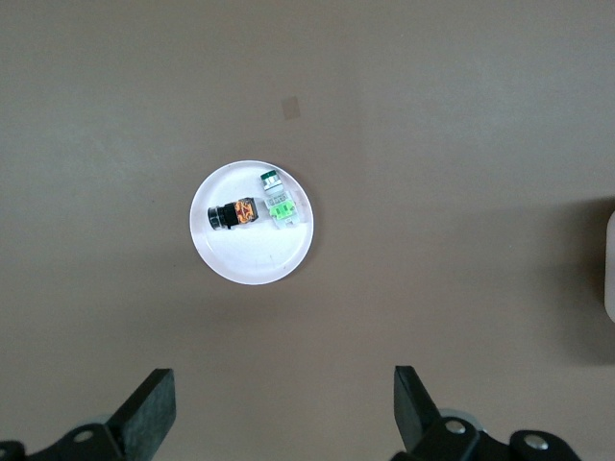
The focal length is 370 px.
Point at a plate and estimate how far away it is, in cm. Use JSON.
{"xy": [253, 254], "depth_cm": 57.1}
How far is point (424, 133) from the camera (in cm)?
53.0
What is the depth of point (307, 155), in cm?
54.5
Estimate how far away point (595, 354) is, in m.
0.562
